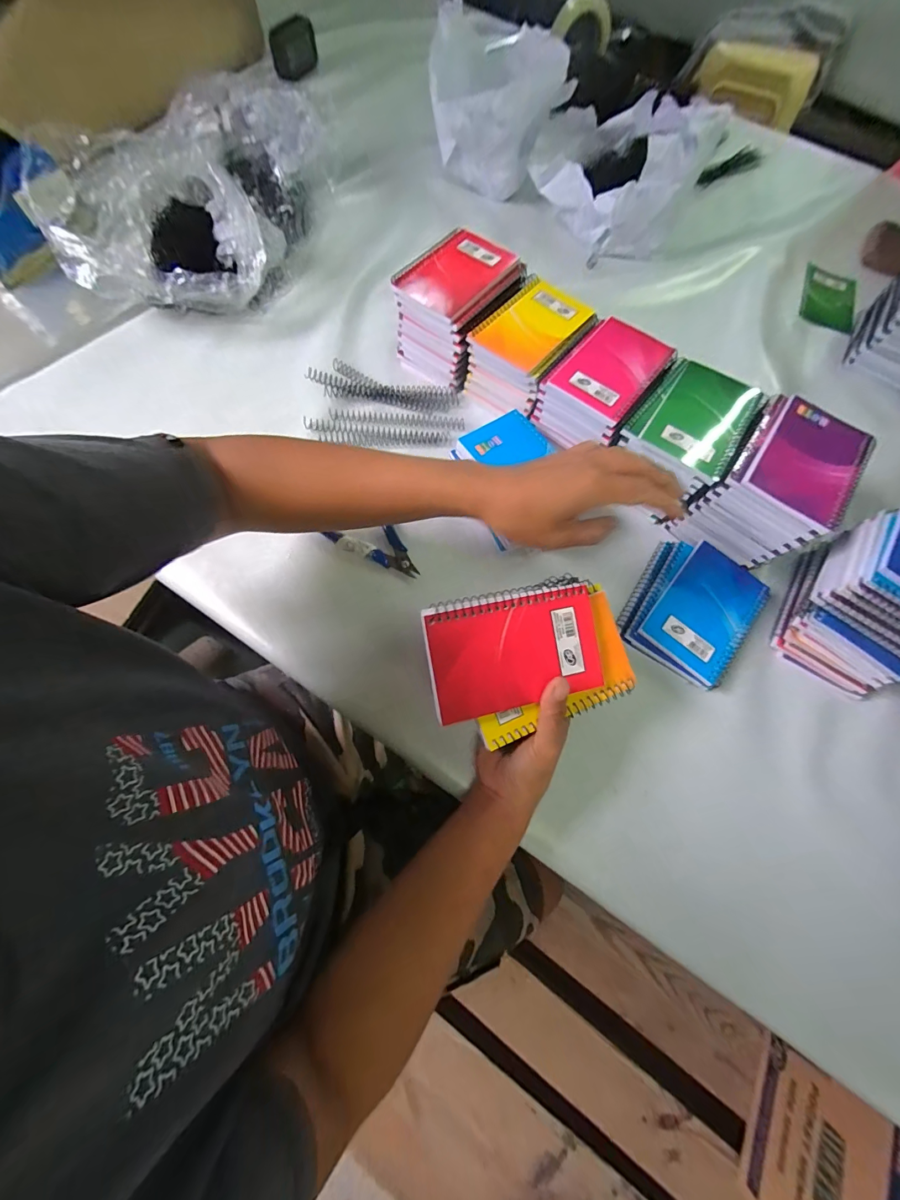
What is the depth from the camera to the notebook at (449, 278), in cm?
44.3
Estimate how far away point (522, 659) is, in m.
0.297
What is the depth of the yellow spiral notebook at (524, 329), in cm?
43.9
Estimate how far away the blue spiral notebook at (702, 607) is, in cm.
40.1
